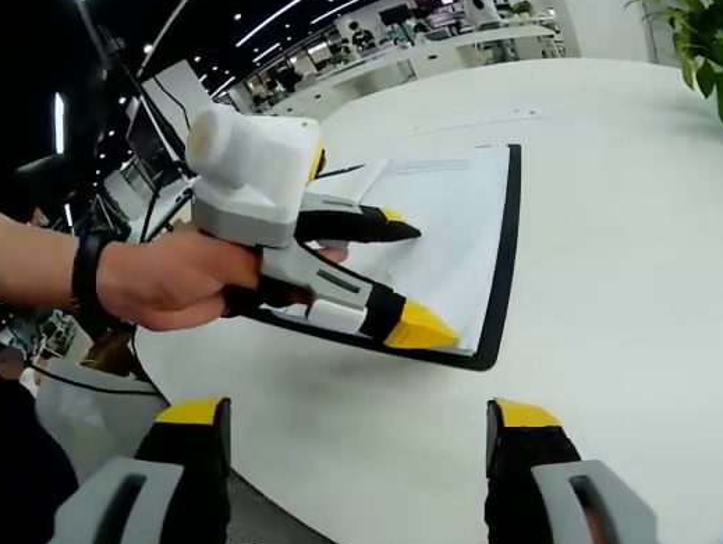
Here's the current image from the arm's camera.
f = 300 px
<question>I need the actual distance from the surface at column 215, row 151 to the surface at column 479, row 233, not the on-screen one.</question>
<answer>approx 21.7 centimeters</answer>
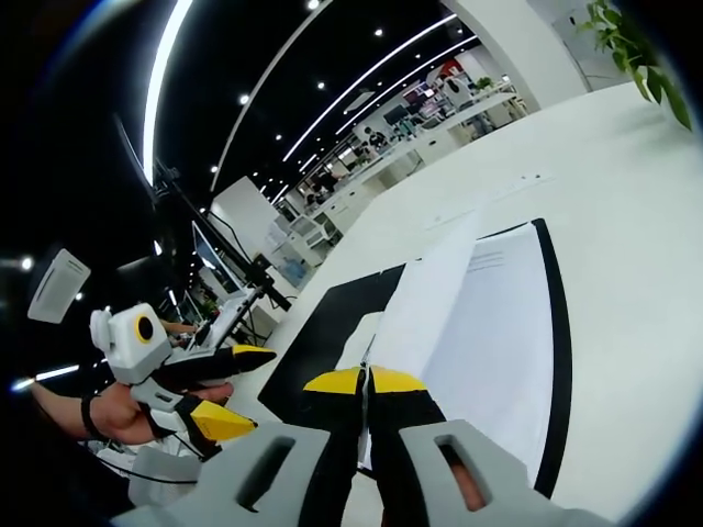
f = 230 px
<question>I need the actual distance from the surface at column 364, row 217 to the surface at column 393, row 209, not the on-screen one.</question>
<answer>approx 22.2 centimeters</answer>
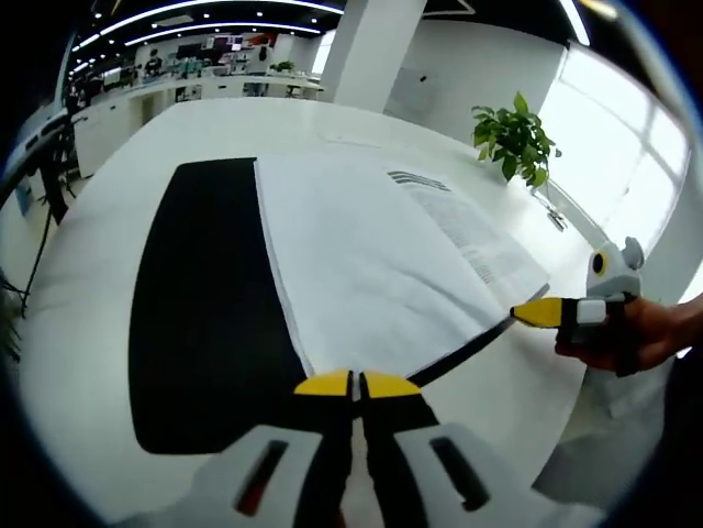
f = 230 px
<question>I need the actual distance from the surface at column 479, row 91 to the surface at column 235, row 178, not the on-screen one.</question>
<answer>approx 301.7 centimeters</answer>
